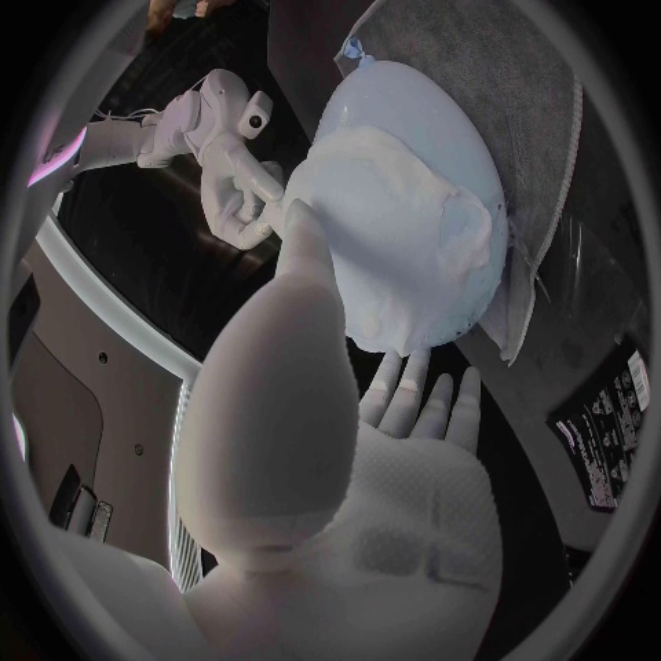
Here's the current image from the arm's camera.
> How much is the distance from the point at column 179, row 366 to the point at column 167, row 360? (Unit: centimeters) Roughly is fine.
Best guess: 12 centimeters.
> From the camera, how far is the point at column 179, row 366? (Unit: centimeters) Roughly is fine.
Its depth is about 130 centimeters.
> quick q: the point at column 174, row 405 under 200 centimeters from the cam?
yes
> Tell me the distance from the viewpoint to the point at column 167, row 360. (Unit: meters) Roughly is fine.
About 1.21 meters.
